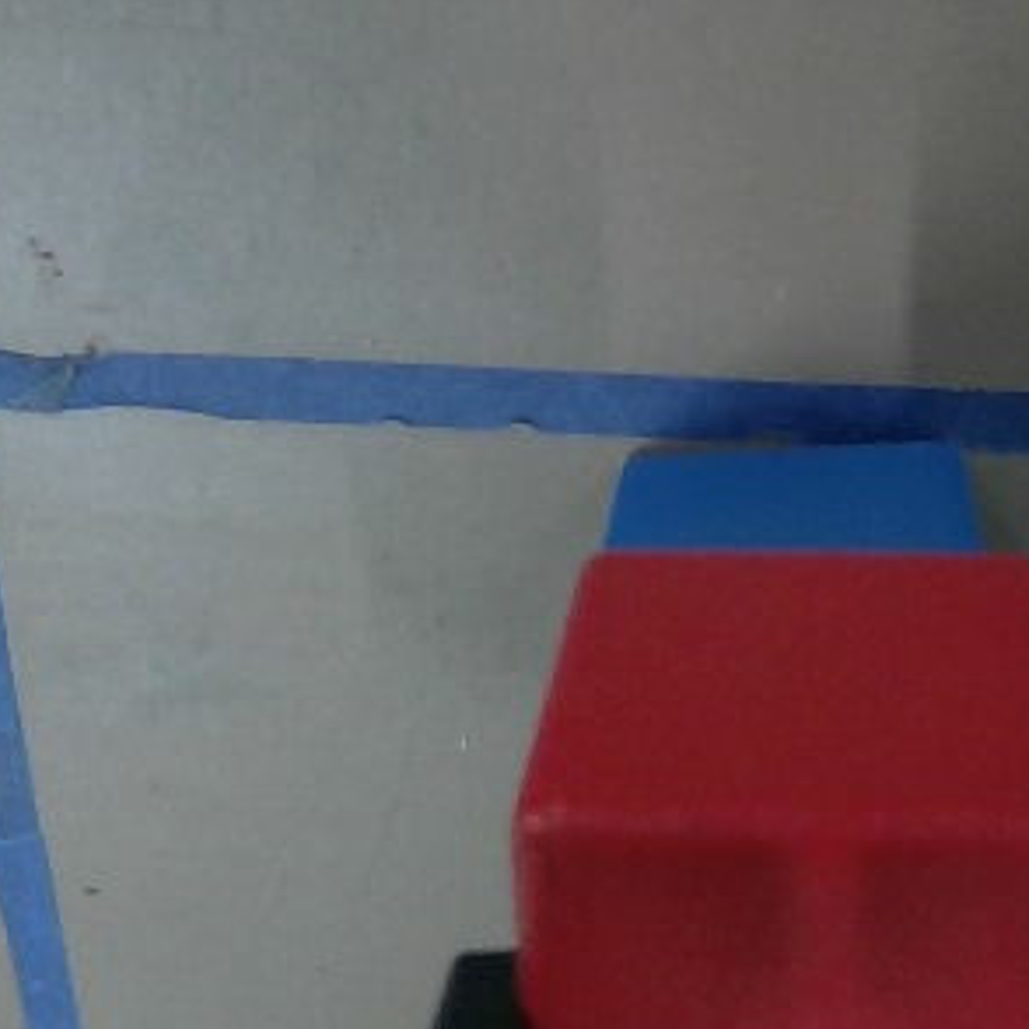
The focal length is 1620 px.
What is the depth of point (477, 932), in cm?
27.5
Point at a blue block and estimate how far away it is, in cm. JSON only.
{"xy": [901, 498], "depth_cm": 21.4}
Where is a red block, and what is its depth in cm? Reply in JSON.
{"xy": [824, 834], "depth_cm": 12.8}
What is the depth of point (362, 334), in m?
0.23
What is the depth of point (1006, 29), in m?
0.20
